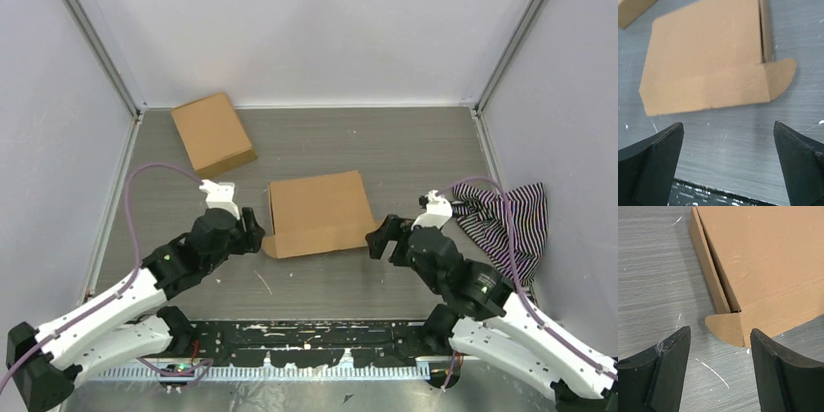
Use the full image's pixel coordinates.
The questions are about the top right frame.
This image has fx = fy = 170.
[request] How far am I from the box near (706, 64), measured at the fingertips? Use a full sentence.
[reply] Measured at the fingertips, my distance to the box near (706, 64) is 7.1 inches.
